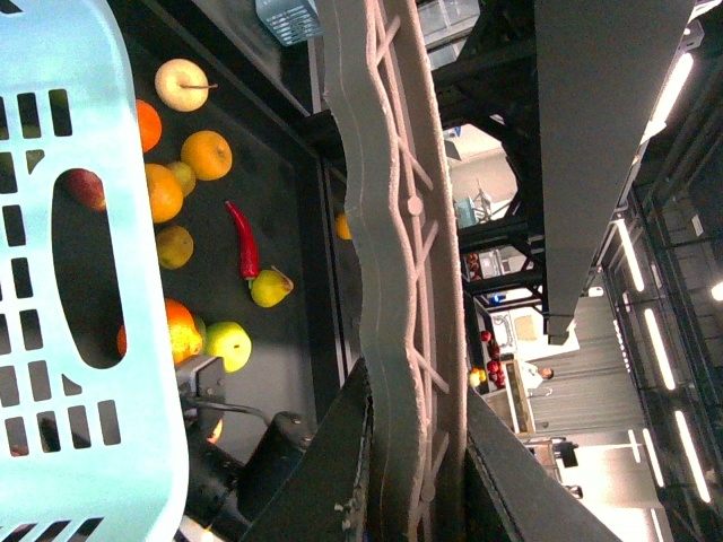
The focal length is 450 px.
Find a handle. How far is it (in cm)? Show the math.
Location: (395, 227)
Edge pixels: (362, 273), (458, 264)
Apparent span = sqrt((458 - 362)^2 + (273 - 264)^2) = 96 px
Actual span: about 1.6 cm
Distance from the camera = focal length * actual span / apparent span = 450 * 1.6 / 96 = 7.5 cm
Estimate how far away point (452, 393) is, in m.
0.071
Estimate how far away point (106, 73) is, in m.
0.236
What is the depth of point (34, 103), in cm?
24.0
